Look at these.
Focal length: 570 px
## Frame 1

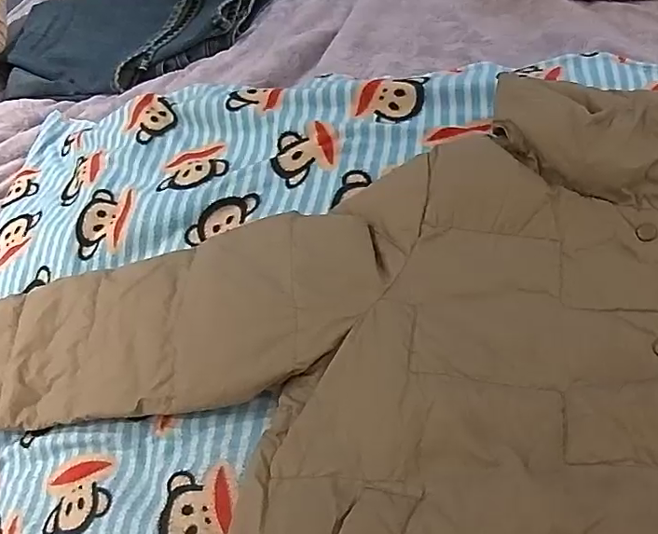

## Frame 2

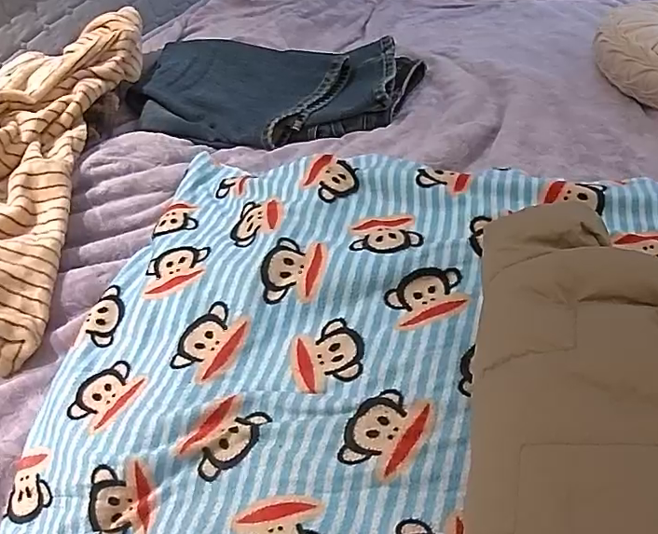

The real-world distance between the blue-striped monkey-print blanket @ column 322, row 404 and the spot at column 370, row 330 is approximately 9.6 centimeters.
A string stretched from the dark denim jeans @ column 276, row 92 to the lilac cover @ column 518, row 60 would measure 43.0 centimeters.
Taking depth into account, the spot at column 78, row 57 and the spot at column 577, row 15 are 99.4 centimeters apart.
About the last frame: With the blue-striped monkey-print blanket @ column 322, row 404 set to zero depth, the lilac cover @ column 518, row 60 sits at 46.9 centimeters.
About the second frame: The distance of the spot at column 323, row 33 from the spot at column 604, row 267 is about 97.7 centimeters.
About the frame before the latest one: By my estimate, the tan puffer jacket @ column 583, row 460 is 29.6 centimeters from the camera.
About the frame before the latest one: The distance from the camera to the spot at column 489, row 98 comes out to 54.5 centimeters.
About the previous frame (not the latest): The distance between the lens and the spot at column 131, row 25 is 85.3 centimeters.
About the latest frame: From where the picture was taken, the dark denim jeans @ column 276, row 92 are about 92.2 centimeters away.
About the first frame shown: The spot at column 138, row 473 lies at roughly 41.7 centimeters from the camera.
